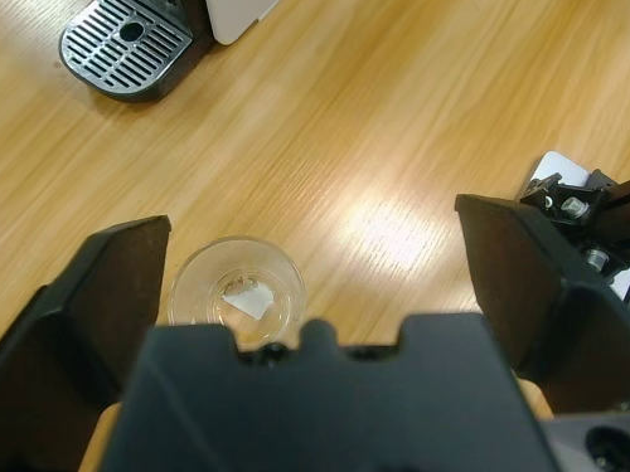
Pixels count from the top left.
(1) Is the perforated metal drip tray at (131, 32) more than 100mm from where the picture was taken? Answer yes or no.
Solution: yes
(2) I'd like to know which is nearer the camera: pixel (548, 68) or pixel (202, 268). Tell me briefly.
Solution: That's pixel (202, 268).
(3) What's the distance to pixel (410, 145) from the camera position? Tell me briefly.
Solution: It's roughly 321mm from the lens.
